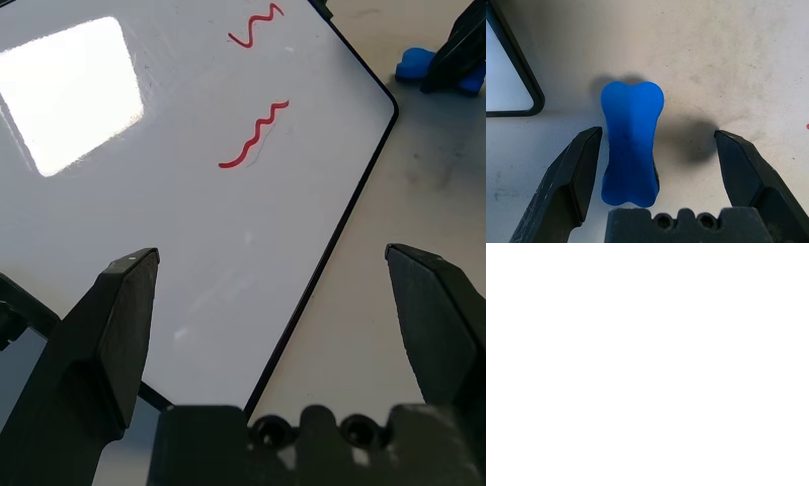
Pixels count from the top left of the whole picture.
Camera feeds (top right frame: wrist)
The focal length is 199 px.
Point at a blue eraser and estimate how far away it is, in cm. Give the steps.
Location: (631, 147)
Endpoints: (632, 85), (632, 203)
Apparent size = 203 - 85 = 118 px
Actual size ≈ 7.0 cm
Depth = focal length × actual size / apparent size = 199 × 7.0 / 118 = 11.8 cm
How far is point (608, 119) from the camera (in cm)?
11.0
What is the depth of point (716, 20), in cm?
12.0
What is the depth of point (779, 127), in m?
0.13
